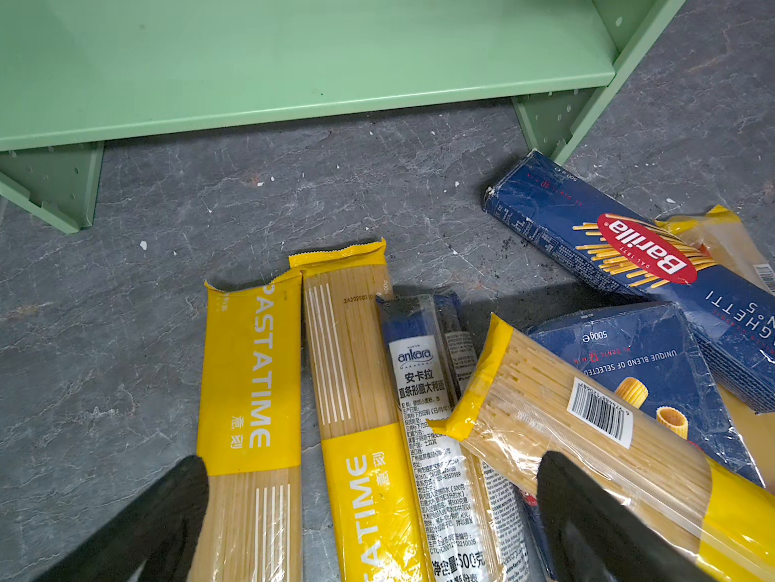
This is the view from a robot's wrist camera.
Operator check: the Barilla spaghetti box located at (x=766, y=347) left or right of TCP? right
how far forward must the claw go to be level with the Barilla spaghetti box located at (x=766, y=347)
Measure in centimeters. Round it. roughly 14 centimeters
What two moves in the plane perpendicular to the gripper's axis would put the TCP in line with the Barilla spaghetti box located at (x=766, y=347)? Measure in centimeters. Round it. 29 centimeters to the right and 6 centimeters down
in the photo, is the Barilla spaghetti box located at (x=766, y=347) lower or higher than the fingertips higher
